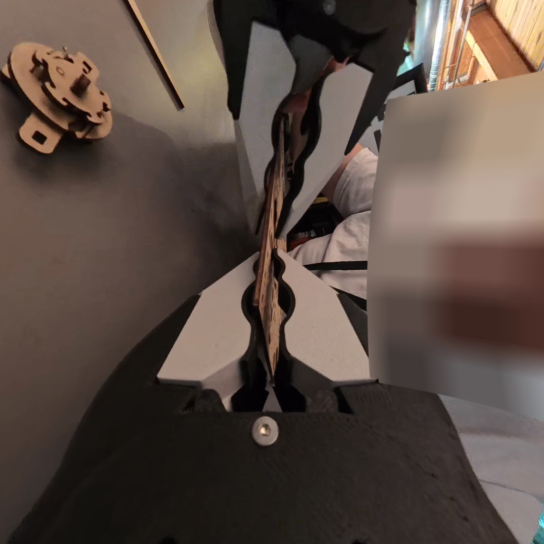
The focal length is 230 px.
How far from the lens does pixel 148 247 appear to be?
0.126 m

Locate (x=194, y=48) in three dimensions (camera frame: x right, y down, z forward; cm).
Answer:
(-6.6, -19.0, 19.4)

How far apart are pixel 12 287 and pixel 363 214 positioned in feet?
1.273

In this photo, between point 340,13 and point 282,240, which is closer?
point 340,13

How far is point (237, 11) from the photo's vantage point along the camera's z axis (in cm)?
10.5

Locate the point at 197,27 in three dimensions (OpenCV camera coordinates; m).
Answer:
(-0.067, -0.219, 0.205)

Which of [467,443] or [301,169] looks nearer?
[301,169]

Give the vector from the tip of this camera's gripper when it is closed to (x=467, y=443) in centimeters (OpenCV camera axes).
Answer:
(18.2, 17.4, 6.0)

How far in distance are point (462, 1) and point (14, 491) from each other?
7085 mm

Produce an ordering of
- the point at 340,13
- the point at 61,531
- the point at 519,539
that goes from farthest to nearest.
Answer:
the point at 519,539
the point at 340,13
the point at 61,531

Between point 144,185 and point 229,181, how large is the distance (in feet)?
0.327

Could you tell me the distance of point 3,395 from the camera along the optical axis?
71 millimetres

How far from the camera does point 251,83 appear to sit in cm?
11.6

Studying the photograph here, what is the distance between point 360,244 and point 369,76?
24.2 centimetres

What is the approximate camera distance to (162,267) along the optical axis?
132mm

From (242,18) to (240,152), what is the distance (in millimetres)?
55

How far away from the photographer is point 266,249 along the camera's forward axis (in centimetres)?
11.4

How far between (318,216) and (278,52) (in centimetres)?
56.1

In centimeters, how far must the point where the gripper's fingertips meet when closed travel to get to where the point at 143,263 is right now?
7.5

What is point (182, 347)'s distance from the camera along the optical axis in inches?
2.90

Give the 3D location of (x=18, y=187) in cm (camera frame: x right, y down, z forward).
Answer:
(-9.0, -3.0, 8.1)

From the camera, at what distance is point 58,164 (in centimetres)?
9.3

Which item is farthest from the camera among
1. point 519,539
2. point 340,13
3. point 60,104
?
point 519,539

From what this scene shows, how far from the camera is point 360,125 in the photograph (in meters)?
0.129

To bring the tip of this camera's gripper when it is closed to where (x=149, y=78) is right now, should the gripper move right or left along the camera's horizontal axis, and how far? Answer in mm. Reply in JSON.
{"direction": "left", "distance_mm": 77}

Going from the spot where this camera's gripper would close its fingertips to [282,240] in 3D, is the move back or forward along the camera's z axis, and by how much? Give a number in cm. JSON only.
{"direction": "forward", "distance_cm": 6.8}

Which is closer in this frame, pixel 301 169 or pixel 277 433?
pixel 277 433
